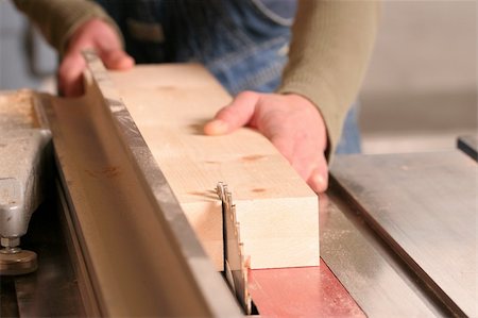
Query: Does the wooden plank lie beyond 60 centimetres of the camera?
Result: Yes.
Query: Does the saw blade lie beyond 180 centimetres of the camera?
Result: No.
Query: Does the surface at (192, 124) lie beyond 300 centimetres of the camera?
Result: No.
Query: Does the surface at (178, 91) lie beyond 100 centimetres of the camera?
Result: Yes.
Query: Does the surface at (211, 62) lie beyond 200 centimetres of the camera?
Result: No.
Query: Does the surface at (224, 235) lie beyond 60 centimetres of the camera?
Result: Yes.
